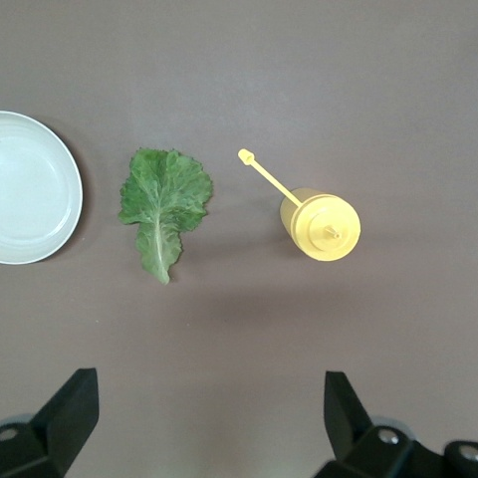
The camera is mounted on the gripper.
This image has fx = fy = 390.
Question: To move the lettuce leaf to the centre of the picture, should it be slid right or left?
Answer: Right

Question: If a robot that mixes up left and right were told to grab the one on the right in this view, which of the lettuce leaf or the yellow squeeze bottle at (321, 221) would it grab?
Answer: The lettuce leaf

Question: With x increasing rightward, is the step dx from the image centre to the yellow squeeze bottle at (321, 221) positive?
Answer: Yes

